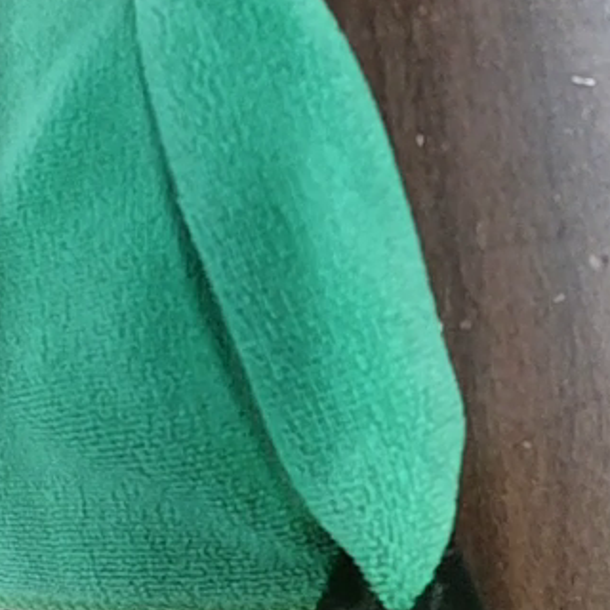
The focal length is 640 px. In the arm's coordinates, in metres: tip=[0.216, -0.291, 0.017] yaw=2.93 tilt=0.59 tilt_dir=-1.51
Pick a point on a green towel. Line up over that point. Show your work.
Green towel: pixel (109, 359)
Going straight down, the gripper lands at: (413, 528)
Gap right in the image ≈ -0.049 m
Gap up in the image ≈ 0.029 m
Image right, in the arm's axes = (cos(yaw), sin(yaw)) = (cos(2.93), sin(2.93)) = (-0.978, 0.210)
Image up, in the arm's axes = (-sin(yaw), cos(yaw)) = (-0.210, -0.978)
Move = gap right · image right + gap up · image up = -0.049 · (-0.978, 0.210) + 0.029 · (-0.210, -0.978) = (0.042, -0.039) m
Goal = tip + move = (0.216, -0.291) + (0.042, -0.039) = (0.258, -0.330) m
Length of the move = √(0.042² + (-0.039)²) = 0.057 m
Lined up before moving (within 0.02 m)? 0.057 ≥ 0.02, so no
